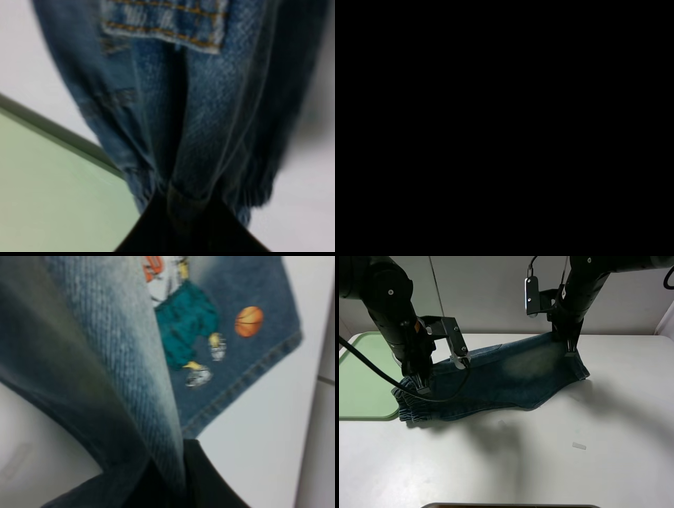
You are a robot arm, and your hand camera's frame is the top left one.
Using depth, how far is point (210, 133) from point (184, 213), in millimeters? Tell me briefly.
Somewhere around 27mm.

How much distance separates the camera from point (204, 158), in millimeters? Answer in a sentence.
The depth is 83mm.

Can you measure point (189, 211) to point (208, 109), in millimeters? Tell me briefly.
Looks like 32mm.

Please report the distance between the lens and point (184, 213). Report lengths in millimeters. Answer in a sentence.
It's roughly 83mm from the lens.

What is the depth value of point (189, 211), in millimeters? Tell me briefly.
About 83mm from the camera.

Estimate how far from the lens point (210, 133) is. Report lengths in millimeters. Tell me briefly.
Maybe 83mm.

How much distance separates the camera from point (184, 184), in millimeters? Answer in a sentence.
That's 83mm.

